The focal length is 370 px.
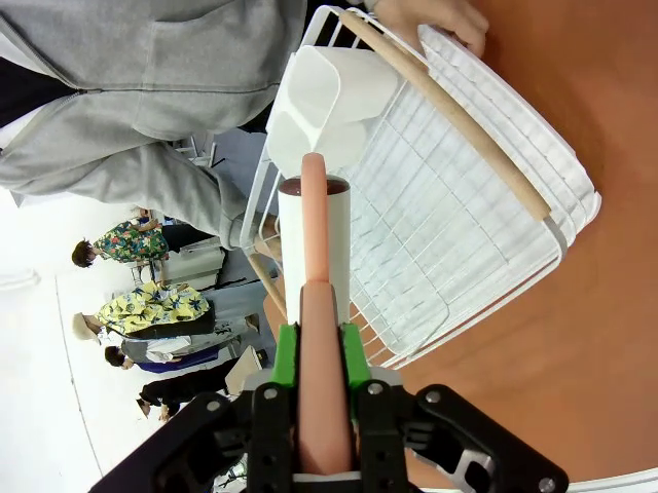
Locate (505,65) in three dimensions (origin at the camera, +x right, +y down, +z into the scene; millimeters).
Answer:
(196, -210, 347)

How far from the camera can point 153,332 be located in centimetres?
233.7

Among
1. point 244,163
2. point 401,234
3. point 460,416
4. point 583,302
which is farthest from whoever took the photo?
point 244,163

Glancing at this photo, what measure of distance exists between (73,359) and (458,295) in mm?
5553

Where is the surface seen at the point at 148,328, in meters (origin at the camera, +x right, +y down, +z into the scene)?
(-1.229, 0.508, 2.289)

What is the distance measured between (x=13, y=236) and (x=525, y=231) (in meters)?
5.54

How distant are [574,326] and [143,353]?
430.6 centimetres

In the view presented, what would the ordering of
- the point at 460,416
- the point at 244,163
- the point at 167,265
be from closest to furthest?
the point at 460,416 < the point at 244,163 < the point at 167,265

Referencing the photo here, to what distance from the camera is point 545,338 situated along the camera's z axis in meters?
0.37

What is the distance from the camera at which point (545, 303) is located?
14.55 inches

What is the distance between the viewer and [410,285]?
0.56m

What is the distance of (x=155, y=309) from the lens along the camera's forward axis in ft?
7.51

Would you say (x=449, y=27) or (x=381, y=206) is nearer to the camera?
(x=449, y=27)

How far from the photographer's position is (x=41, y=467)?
10.557 ft

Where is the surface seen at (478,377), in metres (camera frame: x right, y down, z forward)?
(0.209, 0.174, 0.474)

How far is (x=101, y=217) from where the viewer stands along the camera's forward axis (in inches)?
172.80

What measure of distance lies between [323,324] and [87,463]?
216.54 inches

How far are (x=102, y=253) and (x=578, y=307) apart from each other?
353.9 centimetres

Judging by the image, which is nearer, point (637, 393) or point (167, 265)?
point (637, 393)

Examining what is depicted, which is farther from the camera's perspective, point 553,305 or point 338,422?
point 553,305

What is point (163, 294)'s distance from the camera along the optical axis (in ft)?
7.82

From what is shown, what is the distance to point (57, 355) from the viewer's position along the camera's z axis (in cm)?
414.8

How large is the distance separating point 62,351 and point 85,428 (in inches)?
45.45
